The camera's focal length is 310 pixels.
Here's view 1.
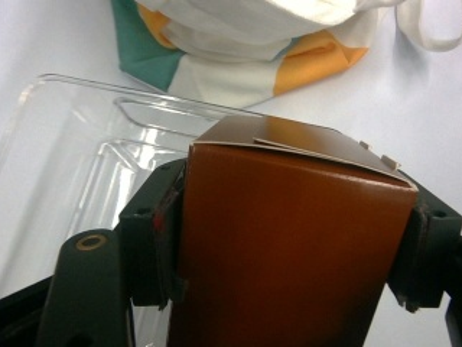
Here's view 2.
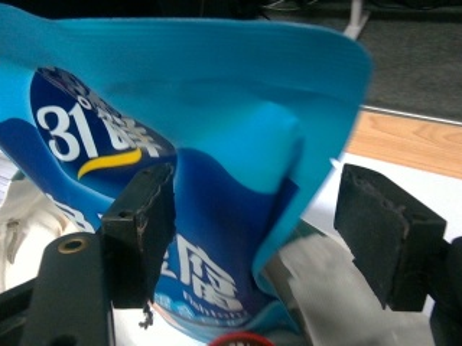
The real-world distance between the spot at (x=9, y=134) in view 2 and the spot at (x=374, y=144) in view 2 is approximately 0.345 m.
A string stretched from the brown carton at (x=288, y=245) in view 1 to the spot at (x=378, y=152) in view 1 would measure 0.173 m.
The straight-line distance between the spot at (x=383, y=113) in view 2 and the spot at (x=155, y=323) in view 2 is 0.348 m.
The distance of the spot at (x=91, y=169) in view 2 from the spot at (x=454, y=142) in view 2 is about 0.368 m.
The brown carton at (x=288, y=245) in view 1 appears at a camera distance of 0.076 m.
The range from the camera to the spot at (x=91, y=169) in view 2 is 0.130 m.
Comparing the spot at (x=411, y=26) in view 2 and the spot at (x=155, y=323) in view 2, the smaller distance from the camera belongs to the spot at (x=155, y=323) in view 2.
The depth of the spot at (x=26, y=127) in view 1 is 0.237 m.
